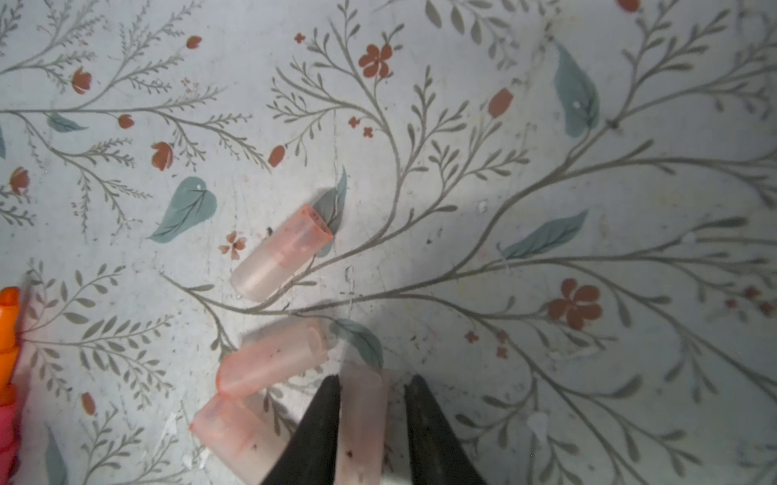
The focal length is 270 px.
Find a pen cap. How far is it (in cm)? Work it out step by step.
Position in the image: (300, 238)
Opposite edges: (266, 239), (295, 271)
Size in the image = √((295 - 266)² + (271 - 239)²) = 43 px
Actual size ≈ 1.4 cm
Distance from the camera = focal length · actual size / size in the image = 270 · 1.4 / 43 = 8.8 cm
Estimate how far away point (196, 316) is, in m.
0.11
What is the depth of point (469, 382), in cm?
9.3
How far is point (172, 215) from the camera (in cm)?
11.3
